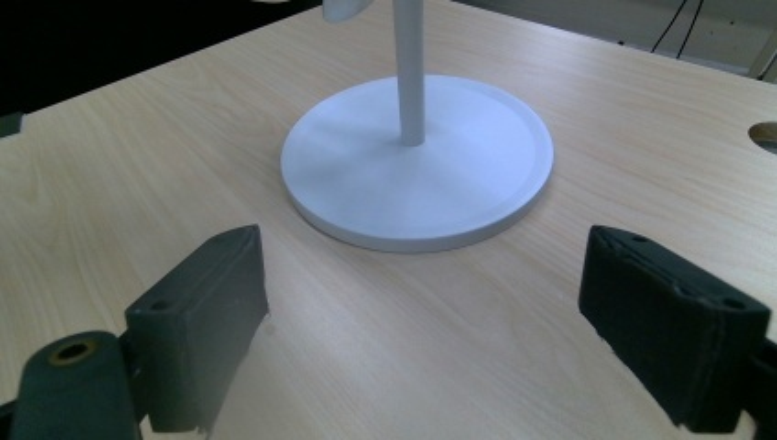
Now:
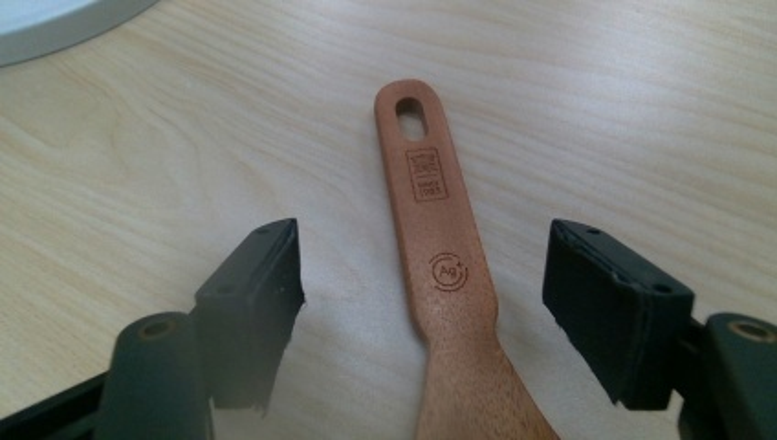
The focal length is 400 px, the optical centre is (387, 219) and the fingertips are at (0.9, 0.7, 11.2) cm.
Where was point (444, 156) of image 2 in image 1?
out of view
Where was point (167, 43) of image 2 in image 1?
[536, 257]
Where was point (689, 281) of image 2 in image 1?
out of view
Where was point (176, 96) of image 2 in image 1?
[554, 304]
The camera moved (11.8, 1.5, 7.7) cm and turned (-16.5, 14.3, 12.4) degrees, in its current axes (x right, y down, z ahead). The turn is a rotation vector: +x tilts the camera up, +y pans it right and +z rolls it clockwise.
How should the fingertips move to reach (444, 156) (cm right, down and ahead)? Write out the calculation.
Match in image 1: out of view, so can't triangulate
Depth ≈ 13.2 cm
Right of the camera = (x − centre x) × depth / focal length = (444 − 387) × 13.2 / 400 = 1.9 cm
Down from the camera = (y − centre y) × depth / focal length = (156 − 219) × 13.2 / 400 = -2.1 cm
Offset = (right, down, depth) − fingertips = (1.9, -2.1, 13.2) − (0.9, 0.7, 11.2) = (1.0, -2.8, 2.0) cm
Between the fingers? no
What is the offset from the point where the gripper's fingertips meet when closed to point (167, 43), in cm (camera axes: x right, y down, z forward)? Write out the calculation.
Match in image 1: (536, 257)
Lens distortion: small
Without the rotation = (536, 257) rotated by (16.5, -14.3, -12.4) degrees = (424, 121)
Parallax in x = 424 − 167 = 257 px
Pixels from centre = 424 − 387 = 37 px
Depth = (focal length × move right − pixels from centre × move ahead) / parallax = (400 × 11.8 − 37 × 7.7) / 257 = (4720 − 284.9) / 257 = 4435.1 / 257 = 17.3 cm
Right of the camera = (x − centre x) × depth / focal length = (167 − 387) × 17.3 / 400 = -9.5 cm
Down from the camera = (y − centre y) × depth / focal length = (43 − 219) × 17.3 / 400 = -7.6 cm
Offset = (right, down, depth) − fingertips = (-9.5, -7.6, 17.3) − (0.9, 0.7, 11.2) = (-10.4, -8.3, 6.1) cm
Between the fingers? no
